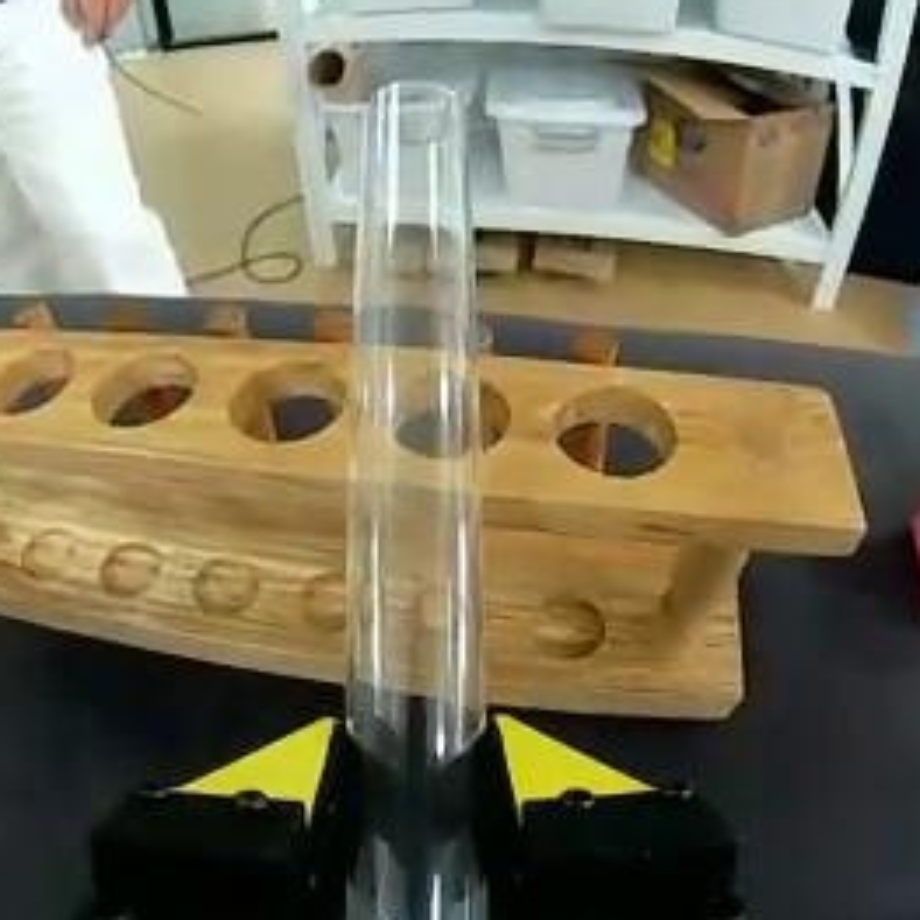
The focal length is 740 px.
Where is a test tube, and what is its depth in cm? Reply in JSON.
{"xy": [418, 918], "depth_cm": 9.1}
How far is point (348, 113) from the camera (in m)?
1.35
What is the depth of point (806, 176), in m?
1.36
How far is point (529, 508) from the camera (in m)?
0.12
